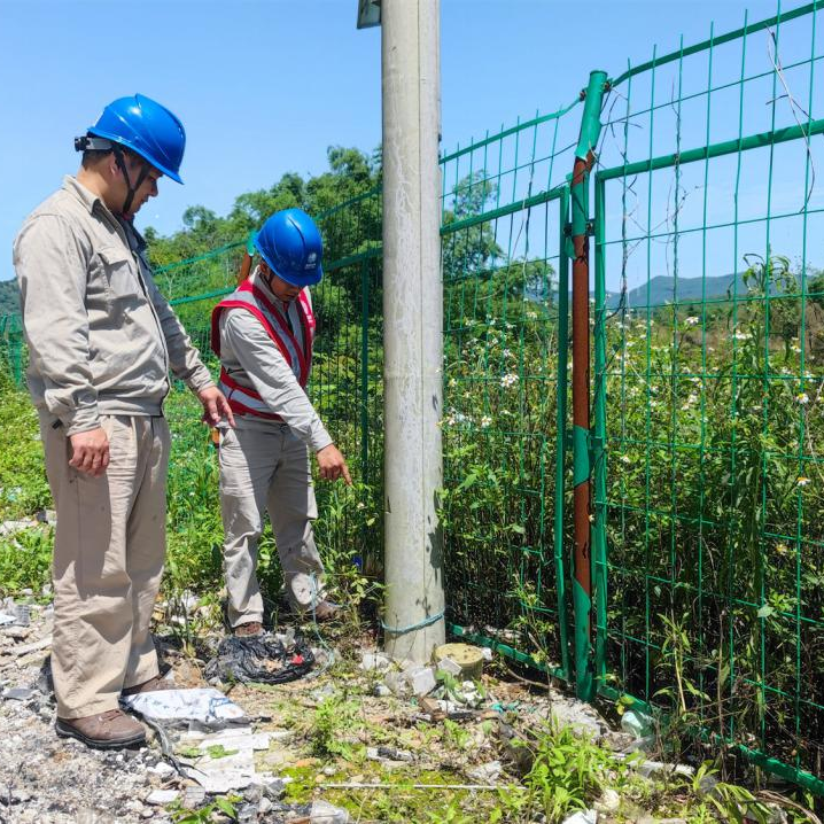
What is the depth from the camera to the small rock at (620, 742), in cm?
309.8
